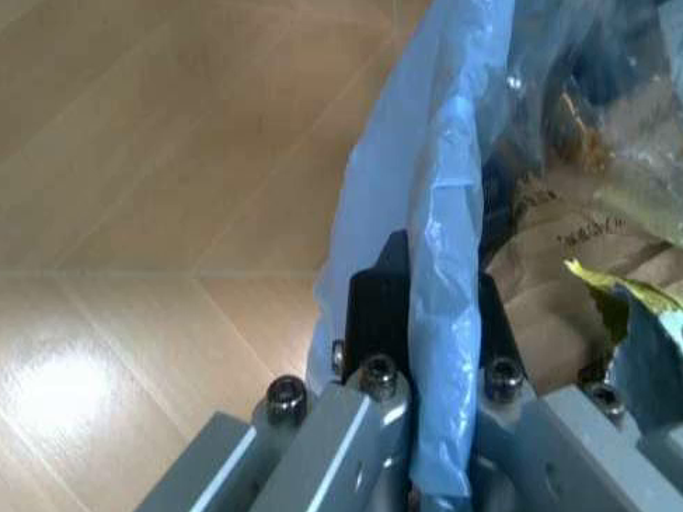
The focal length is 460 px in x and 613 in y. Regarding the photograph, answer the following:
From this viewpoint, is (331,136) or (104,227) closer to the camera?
(104,227)

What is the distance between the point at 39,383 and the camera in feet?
2.31

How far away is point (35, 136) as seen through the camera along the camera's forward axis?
75.8cm

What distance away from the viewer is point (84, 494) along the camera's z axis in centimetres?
69.0

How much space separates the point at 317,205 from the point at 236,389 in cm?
28.4

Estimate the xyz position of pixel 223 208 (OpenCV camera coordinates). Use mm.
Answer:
(-203, -62, 813)

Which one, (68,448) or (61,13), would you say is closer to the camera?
(68,448)

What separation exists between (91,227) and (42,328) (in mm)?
132

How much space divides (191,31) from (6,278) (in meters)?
0.42

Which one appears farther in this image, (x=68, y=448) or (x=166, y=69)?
(x=166, y=69)

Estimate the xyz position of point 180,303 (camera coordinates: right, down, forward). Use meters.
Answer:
(-0.262, 0.059, 0.769)

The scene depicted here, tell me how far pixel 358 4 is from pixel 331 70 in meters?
0.14

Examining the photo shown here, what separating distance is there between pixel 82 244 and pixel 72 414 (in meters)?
0.20

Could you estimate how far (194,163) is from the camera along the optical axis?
2.669ft

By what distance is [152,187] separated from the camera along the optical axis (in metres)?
0.79

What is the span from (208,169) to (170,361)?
253 mm

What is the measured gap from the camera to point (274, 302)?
80.7cm

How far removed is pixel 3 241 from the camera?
72.3cm

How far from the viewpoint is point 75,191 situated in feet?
2.49

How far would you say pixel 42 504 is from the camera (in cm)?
67.7

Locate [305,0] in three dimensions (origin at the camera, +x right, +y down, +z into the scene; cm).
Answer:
(-7.1, -38.5, 92.5)
